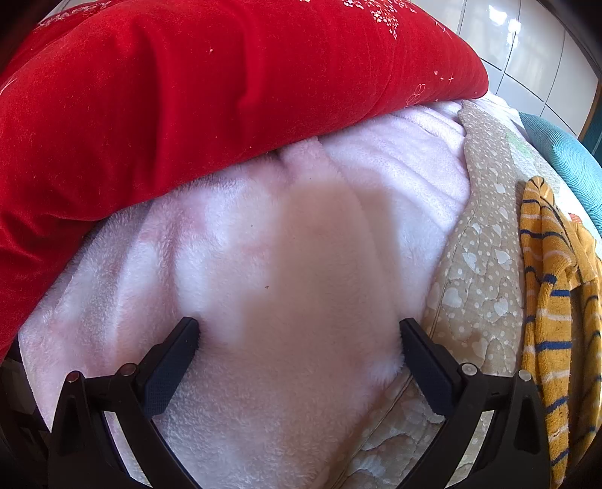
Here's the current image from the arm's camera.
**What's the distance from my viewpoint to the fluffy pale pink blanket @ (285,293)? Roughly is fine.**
Roughly 11 centimetres

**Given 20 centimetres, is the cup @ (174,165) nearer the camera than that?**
No cup in this image

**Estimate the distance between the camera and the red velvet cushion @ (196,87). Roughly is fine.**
Roughly 7 centimetres

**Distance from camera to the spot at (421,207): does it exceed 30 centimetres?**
No

